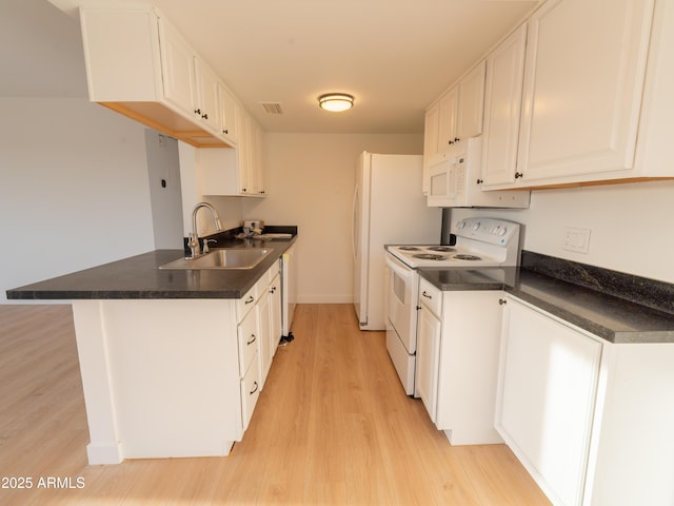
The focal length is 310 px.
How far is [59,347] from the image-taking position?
2.74m

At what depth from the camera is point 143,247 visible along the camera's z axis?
370cm

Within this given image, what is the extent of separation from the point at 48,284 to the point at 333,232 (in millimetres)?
3063

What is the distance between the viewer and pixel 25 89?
314 cm

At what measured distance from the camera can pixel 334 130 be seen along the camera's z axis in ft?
12.5

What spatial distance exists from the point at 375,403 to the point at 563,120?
1862mm

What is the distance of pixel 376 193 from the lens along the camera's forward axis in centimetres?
302

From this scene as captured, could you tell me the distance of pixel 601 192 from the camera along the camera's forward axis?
4.62 feet

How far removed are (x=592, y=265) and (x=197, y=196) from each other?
2600 mm

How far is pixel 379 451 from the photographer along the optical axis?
1644 millimetres

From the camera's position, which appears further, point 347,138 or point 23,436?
point 347,138

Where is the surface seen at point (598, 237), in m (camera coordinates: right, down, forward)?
(1.21, -0.07, 1.43)

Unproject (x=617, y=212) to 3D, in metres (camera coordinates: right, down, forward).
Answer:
(1.21, -0.17, 1.33)

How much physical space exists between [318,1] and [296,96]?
4.12 ft

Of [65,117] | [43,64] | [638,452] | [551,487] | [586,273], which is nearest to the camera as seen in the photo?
[638,452]

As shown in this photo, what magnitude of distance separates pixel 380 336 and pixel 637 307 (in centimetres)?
216

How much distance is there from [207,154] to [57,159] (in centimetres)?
224

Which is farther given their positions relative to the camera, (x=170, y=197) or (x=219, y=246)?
(x=170, y=197)

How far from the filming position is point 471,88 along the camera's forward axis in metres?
2.07

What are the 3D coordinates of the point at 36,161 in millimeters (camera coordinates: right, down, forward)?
(-3378, -1024, 3473)

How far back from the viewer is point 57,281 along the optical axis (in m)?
1.43

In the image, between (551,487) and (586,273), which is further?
(586,273)

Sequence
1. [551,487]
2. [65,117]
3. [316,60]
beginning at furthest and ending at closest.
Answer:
1. [65,117]
2. [316,60]
3. [551,487]
